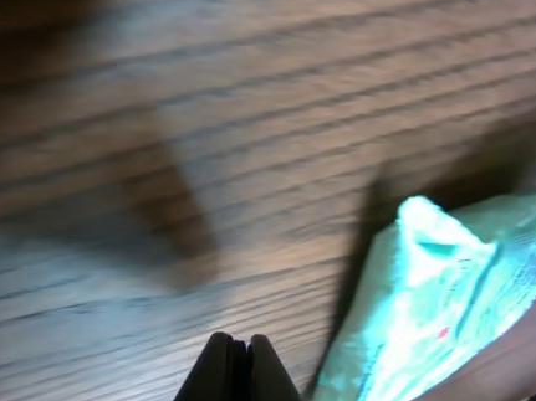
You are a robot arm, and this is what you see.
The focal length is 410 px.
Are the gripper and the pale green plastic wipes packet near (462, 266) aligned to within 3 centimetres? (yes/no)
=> no
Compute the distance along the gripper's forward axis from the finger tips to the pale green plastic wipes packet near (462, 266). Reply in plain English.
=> Ignoring sideways offset, the pale green plastic wipes packet near (462, 266) is ahead of the fingertips along the approach axis by 1.6 centimetres.
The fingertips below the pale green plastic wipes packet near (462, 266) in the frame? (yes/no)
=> Yes.
